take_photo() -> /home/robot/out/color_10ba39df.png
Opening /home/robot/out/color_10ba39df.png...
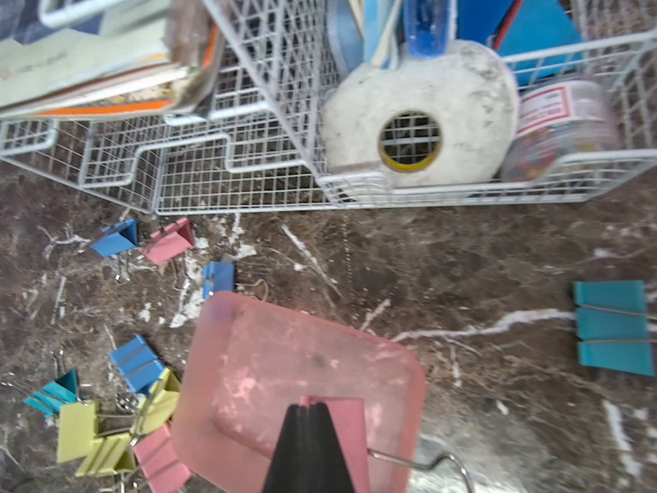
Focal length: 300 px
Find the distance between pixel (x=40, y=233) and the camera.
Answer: Along the camera's viewing axis, pixel (x=40, y=233) is 388 millimeters out.
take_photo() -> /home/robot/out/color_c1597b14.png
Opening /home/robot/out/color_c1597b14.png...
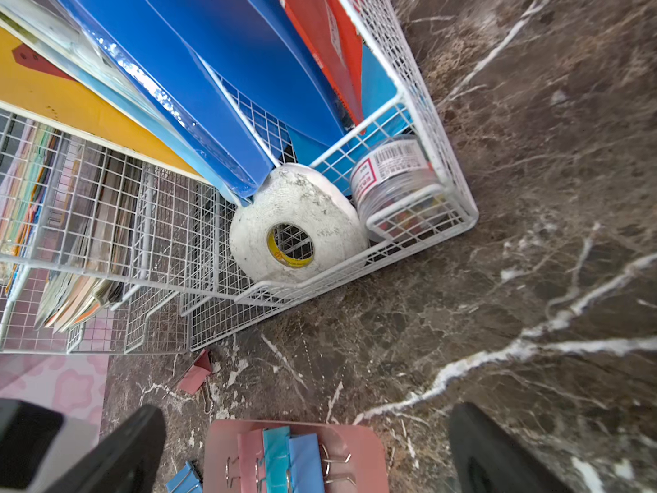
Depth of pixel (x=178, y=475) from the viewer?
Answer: Measured from the camera, pixel (x=178, y=475) is 355 millimeters away.
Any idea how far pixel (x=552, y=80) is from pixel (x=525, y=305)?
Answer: distance from pixel (x=552, y=80) to pixel (x=525, y=305) is roughly 132 millimeters
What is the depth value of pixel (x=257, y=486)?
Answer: As far as I can tell, pixel (x=257, y=486) is 272 millimeters from the camera.
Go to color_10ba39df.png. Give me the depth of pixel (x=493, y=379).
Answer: Pixel (x=493, y=379) lies at roughly 226 millimeters from the camera.
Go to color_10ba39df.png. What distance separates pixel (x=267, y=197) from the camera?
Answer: Measured from the camera, pixel (x=267, y=197) is 304 millimeters away.
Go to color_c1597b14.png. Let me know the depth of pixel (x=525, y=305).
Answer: From where the picture was taken, pixel (x=525, y=305) is about 187 millimeters away.
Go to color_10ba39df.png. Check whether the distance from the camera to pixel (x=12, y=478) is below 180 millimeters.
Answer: No
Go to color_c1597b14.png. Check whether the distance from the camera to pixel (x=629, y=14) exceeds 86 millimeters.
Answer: Yes
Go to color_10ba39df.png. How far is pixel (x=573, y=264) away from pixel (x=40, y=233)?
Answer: The Euclidean distance from pixel (x=573, y=264) to pixel (x=40, y=233) measures 597 millimeters.
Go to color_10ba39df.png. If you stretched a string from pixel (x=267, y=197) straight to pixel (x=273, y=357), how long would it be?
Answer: As the crow flies, pixel (x=267, y=197) to pixel (x=273, y=357) is 144 millimeters.
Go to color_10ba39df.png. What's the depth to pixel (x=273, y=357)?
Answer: The distance from the camera to pixel (x=273, y=357) is 268 millimeters.
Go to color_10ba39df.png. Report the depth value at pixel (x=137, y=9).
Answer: The camera sees pixel (x=137, y=9) at a depth of 128 millimeters.
